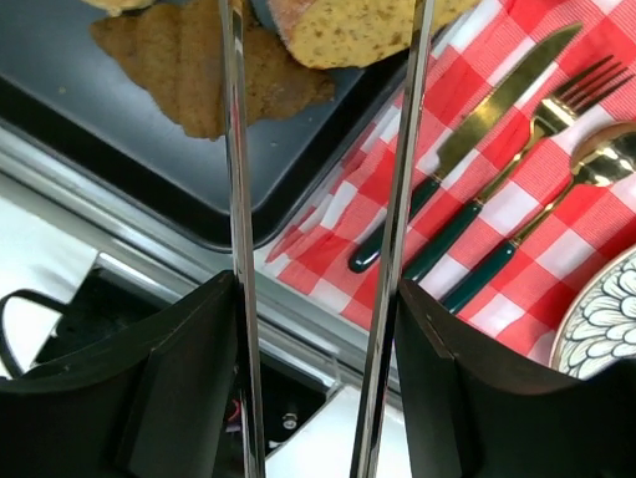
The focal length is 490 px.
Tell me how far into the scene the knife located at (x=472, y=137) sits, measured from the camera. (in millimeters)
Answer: 286 millimeters.
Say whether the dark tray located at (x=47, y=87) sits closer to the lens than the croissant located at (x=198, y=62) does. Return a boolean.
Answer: False
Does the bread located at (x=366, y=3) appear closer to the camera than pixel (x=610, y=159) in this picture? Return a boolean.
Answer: True
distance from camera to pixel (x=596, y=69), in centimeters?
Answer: 25.9 centimeters.
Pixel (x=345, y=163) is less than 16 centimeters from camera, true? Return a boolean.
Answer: False
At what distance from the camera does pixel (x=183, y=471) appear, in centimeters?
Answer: 9.6 centimeters.
